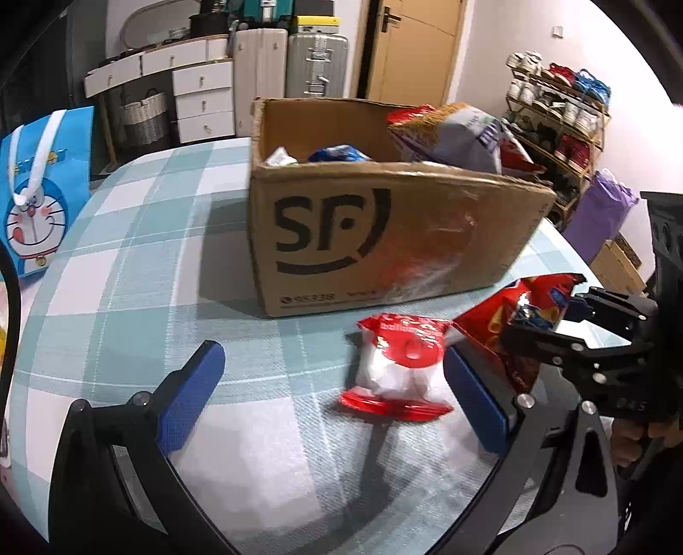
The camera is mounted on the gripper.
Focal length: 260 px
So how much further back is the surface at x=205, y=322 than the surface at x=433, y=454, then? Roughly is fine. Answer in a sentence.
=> The range offset of the surface at x=205, y=322 beyond the surface at x=433, y=454 is 47 millimeters.
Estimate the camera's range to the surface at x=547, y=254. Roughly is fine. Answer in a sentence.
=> From the lens, the surface at x=547, y=254 is about 249 millimeters away.
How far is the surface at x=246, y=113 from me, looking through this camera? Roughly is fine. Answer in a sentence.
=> From the viewpoint of this photo, the surface at x=246, y=113 is 1320 millimeters away.
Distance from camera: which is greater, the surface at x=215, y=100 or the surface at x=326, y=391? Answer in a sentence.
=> Between the surface at x=326, y=391 and the surface at x=215, y=100, the one that lies farther from the camera is the surface at x=215, y=100.
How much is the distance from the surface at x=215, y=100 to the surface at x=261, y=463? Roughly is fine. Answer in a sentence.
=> Measured point to point, the surface at x=215, y=100 and the surface at x=261, y=463 are 1680 millimeters apart.
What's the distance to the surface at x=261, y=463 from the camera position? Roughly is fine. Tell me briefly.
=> The surface at x=261, y=463 sits 101 millimeters from the camera.
